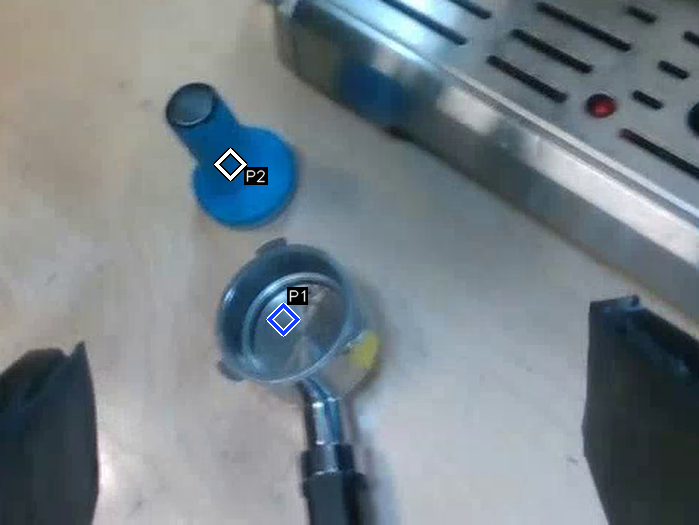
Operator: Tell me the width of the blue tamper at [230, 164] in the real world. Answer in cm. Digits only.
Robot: 4.3
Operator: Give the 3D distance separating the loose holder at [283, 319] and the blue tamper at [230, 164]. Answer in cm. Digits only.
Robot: 7.1
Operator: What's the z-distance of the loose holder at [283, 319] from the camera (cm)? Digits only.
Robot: 37.4
